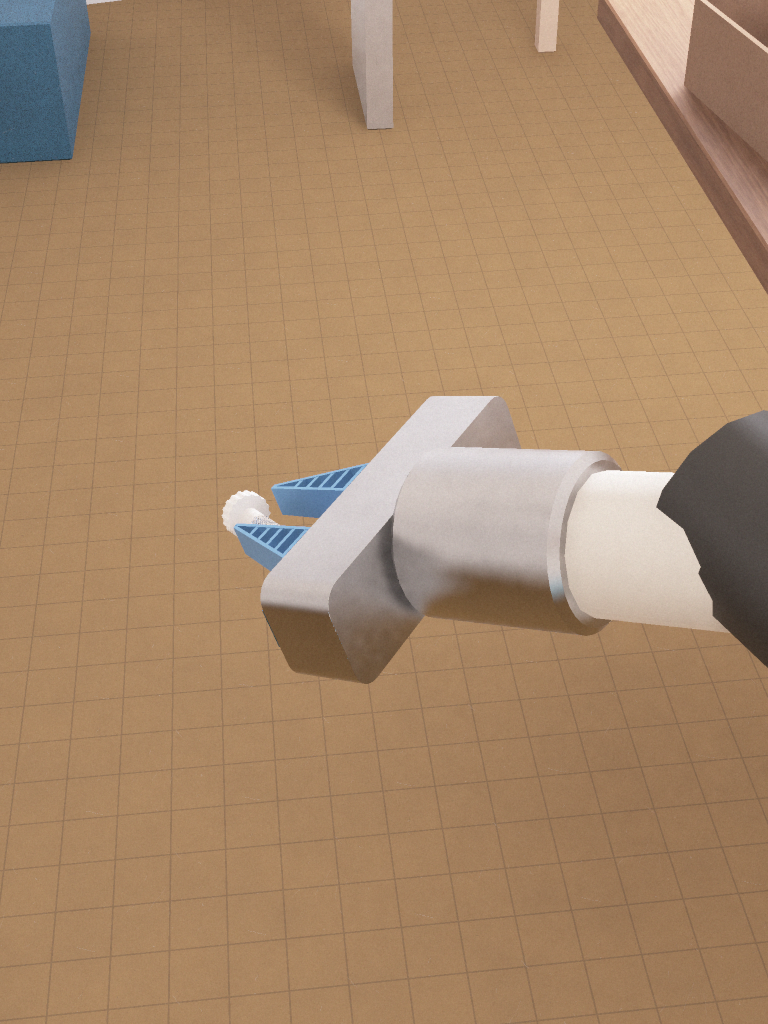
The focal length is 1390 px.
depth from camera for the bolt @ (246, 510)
1.9 feet.
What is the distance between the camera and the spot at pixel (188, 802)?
4.7 feet.
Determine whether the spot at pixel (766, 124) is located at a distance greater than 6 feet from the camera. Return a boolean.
False
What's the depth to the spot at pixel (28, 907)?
4.4 feet.
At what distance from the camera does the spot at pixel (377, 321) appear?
7.0 feet.
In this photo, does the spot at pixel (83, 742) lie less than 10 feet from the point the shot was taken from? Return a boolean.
True
